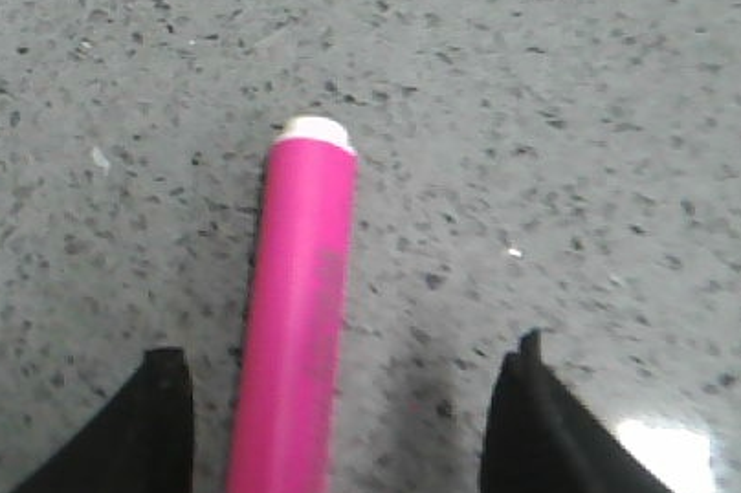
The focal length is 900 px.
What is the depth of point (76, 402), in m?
0.15
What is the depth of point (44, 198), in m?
0.17
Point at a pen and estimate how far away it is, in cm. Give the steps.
Position in the image: (292, 360)
Edge pixels: (241, 372), (334, 381)
Span in the image = √((334 - 241)² + (381 - 372)²) = 93 px
True span ≈ 1.5 cm
Depth = focal length × true span / span in the image = 900 × 1.5 / 93 = 14.5 cm
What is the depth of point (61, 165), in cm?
17.1
